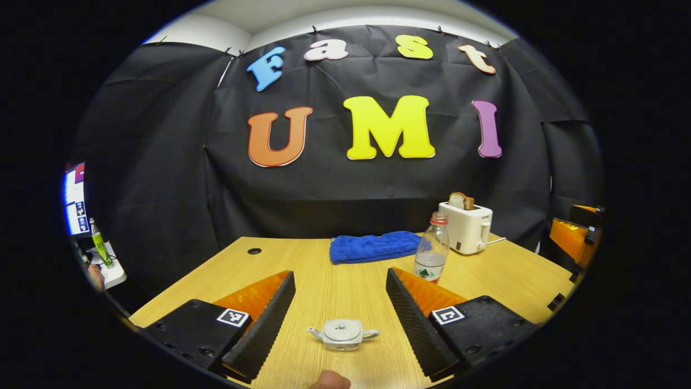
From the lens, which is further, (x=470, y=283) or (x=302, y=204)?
(x=302, y=204)

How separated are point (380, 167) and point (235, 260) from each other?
0.626m

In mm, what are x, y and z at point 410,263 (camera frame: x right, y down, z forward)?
(190, 227, 468)

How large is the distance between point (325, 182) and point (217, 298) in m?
0.561

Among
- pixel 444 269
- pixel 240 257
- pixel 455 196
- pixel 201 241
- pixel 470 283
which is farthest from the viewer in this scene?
pixel 201 241

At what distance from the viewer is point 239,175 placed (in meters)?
0.683

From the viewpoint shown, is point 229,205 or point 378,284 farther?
point 229,205

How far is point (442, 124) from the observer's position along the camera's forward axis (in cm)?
60.1

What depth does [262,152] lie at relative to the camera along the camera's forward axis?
691mm

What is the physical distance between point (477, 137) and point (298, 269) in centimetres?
85.7

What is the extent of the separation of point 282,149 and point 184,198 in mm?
519

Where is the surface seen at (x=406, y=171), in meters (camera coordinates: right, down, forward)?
(0.226, -0.099, 0.642)

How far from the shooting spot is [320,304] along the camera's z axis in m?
0.311

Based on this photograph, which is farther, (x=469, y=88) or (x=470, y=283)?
(x=469, y=88)

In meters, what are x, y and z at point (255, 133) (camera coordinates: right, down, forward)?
(-0.397, -0.313, 0.694)

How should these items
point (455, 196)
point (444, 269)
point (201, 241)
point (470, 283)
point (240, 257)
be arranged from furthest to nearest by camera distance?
point (201, 241), point (455, 196), point (240, 257), point (444, 269), point (470, 283)

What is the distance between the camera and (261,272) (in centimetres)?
42.6

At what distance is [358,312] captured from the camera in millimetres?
283

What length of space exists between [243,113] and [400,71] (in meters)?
0.769

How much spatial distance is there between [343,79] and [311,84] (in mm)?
148

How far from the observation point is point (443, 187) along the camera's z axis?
24.83 inches

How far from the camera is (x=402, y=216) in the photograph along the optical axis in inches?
26.14

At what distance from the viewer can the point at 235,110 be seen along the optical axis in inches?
27.02
